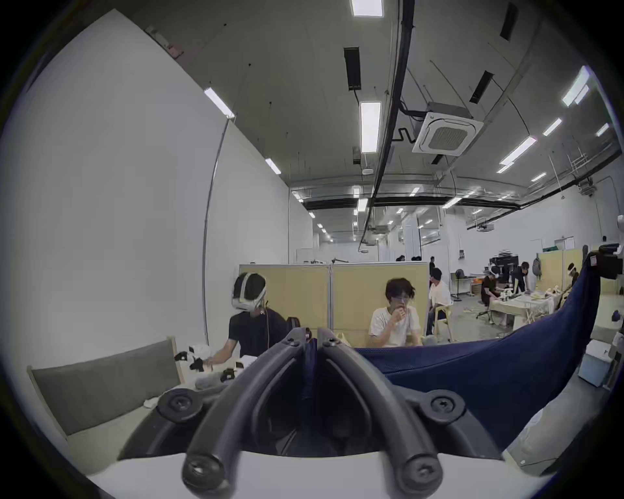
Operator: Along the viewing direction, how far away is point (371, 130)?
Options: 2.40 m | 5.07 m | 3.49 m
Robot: 2.40 m
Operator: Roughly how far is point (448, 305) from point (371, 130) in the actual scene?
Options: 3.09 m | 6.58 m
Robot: 3.09 m
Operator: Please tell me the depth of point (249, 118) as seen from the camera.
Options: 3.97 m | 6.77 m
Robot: 3.97 m
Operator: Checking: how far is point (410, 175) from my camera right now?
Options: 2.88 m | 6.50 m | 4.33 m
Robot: 6.50 m
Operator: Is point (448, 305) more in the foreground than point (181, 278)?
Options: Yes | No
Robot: No
